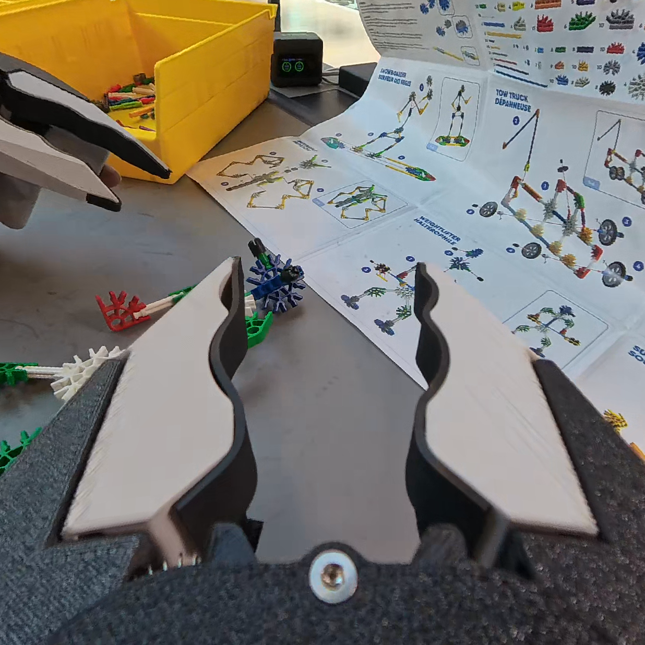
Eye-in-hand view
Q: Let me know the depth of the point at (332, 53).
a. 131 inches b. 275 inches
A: a
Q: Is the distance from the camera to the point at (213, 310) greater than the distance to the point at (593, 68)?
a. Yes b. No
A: b
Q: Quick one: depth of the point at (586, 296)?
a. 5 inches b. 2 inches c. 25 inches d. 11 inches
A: d
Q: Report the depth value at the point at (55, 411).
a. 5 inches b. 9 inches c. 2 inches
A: b
